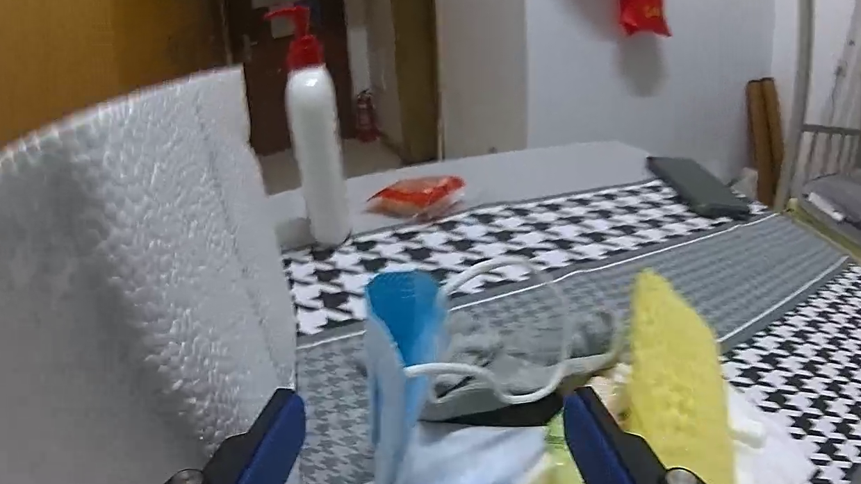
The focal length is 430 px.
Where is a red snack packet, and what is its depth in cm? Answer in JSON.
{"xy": [431, 195], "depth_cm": 37.5}
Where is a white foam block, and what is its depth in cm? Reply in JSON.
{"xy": [83, 314], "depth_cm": 6.8}
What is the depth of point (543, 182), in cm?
45.0
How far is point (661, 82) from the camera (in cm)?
139.9
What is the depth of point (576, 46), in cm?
123.3
